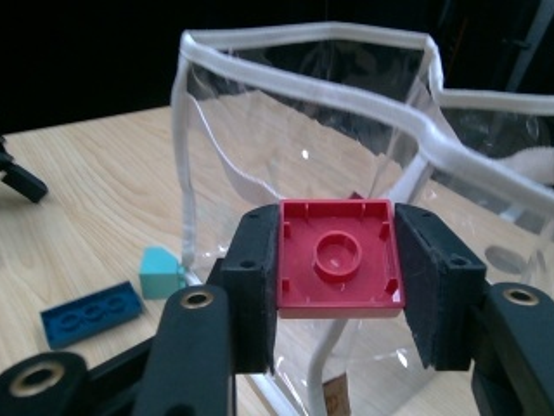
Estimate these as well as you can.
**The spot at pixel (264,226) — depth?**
The spot at pixel (264,226) sits about 0.091m away.

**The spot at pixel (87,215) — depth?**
The spot at pixel (87,215) sits about 0.406m away.

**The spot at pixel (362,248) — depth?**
The spot at pixel (362,248) sits about 0.101m away.

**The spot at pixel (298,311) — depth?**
The spot at pixel (298,311) sits about 0.090m away.

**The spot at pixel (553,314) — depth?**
The spot at pixel (553,314) sits about 0.059m away.

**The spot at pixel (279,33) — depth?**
The spot at pixel (279,33) sits about 0.279m away.

